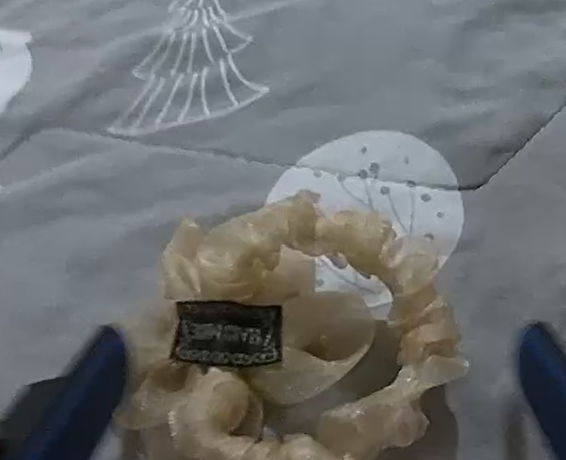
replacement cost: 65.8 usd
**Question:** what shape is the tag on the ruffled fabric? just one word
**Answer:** rectangular

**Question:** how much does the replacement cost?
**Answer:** 65.8 usd

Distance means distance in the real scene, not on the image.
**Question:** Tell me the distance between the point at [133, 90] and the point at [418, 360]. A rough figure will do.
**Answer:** around 127mm

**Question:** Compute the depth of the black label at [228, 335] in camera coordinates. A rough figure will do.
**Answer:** around 118mm

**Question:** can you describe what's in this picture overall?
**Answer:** a shiny beige, ruffled loop of fabric with a dark tag on it sits on a grey quilted cloth. the cloth is printed with white tree designs, and two dark blue gripper fingers reach in from the left and right edges.

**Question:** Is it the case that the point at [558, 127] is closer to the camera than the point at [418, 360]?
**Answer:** no

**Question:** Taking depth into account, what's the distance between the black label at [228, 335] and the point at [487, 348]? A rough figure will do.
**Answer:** around 66mm

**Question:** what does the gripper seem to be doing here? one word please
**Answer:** grasping

